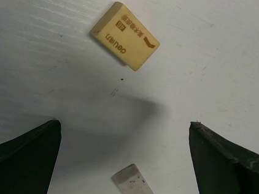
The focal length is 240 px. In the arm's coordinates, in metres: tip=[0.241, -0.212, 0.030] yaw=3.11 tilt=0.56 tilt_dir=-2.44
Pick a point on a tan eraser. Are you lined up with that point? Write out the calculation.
Tan eraser: pixel (124, 44)
Going straight down, the gripper lands at: (112, 111)
Gap right in the picture ≈ 0.004 m
Gap up in the picture ≈ 0.049 m
Picture right, in the arm's axes = (cos(yaw), sin(yaw)) = (cos(3.11), sin(3.11)) = (-1.000, 0.032)
Picture up, in the arm's axes = (-sin(yaw), cos(yaw)) = (-0.032, -1.000)
Move = gap right × picture right + gap up × picture up = 0.004 × (-1.000, 0.032) + 0.049 × (-0.032, -1.000) = (-0.006, -0.049) m
New position = tip + move = (0.241, -0.212) + (-0.006, -0.049) = (0.235, -0.261) m
Distance to move = √((-0.006)² + (-0.049)²) = 0.049 m
Lined up (within 0.02 m)? 0.049 ≥ 0.02, so no
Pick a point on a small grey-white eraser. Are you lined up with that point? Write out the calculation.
Small grey-white eraser: pixel (134, 188)
Going straight down, the gripper lands at: (112, 111)
Gap right in the picture ≈ 0.012 m
Gap up in the picture ≈ -0.073 m
Picture right, in the arm's axes = (cos(yaw), sin(yaw)) = (cos(3.11), sin(3.11)) = (-1.000, 0.032)
Picture up, in the arm's axes = (-sin(yaw), cos(yaw)) = (-0.032, -1.000)
Move = gap right × picture right + gap up × picture up = 0.012 × (-1.000, 0.032) + (-0.073) × (-0.032, -1.000) = (-0.010, 0.073) m
New position = tip + move = (0.241, -0.212) + (-0.010, 0.073) = (0.231, -0.139) m
Distance to move = √((-0.010)² + 0.073²) = 0.074 m
Lined up (within 0.02 m)? 0.074 ≥ 0.02, so no
